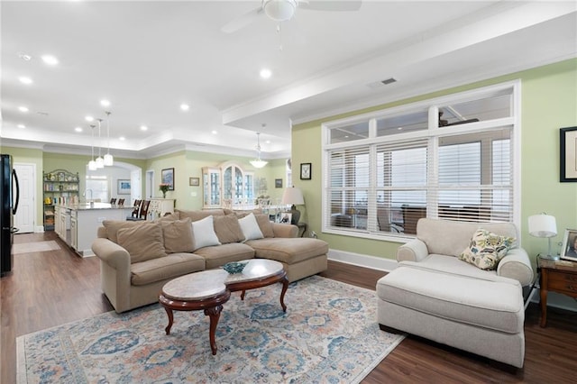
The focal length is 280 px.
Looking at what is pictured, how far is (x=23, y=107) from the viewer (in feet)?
19.2

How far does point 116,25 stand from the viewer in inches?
117

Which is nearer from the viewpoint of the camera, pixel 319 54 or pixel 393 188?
pixel 319 54

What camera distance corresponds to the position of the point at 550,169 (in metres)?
3.02

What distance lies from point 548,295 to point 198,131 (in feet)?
27.1

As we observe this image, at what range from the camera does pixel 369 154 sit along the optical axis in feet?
15.1

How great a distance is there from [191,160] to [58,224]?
392 cm

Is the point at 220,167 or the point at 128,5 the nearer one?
the point at 128,5

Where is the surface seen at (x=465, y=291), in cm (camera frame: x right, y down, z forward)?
(137, 77, 212)

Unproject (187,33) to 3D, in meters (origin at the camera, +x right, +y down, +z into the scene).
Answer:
(-1.14, -1.80, 3.12)

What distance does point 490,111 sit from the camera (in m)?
3.89

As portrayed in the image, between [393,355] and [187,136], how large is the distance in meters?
7.74

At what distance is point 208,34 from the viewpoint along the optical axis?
3.14m

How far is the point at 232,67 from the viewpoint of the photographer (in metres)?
3.96

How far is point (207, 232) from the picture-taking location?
3791 millimetres

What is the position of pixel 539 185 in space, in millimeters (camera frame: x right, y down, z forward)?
(2817, -76, 3086)

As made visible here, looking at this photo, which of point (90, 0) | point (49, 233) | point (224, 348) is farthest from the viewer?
point (49, 233)

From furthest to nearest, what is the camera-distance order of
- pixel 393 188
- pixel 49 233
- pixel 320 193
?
pixel 49 233, pixel 320 193, pixel 393 188

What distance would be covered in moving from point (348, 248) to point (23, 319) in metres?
4.22

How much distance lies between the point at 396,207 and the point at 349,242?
1.01 metres

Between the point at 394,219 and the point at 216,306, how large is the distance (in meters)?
3.24

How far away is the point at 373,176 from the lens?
4.57 metres

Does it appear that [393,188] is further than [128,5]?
Yes
